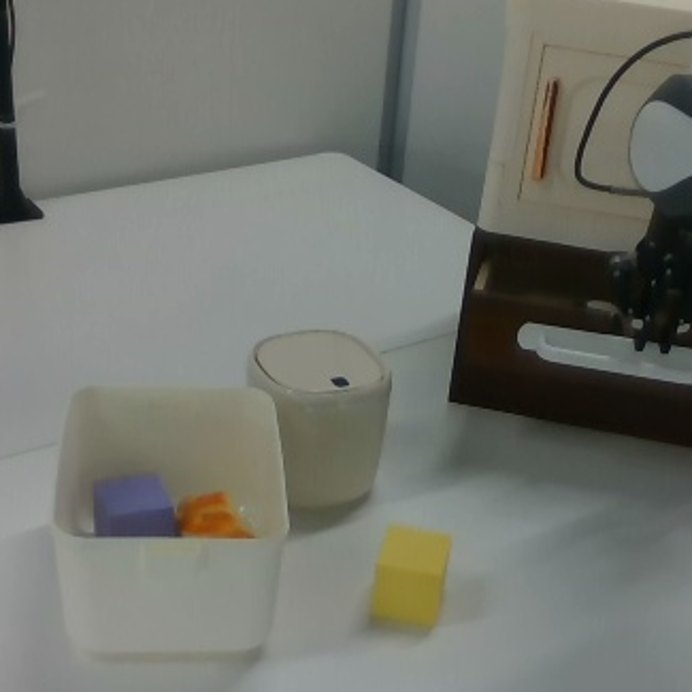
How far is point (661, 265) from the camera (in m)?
1.178
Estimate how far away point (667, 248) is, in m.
1.144
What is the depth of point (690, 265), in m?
1.177
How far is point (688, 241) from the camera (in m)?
1.129
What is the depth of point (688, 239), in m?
1.128
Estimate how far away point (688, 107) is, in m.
0.929
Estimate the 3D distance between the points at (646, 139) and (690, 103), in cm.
4.5
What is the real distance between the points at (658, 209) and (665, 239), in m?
0.027
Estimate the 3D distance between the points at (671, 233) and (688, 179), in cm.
19.7
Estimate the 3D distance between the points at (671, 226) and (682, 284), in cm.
7.8
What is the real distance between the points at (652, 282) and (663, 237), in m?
0.059
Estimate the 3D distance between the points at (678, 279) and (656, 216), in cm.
7.2
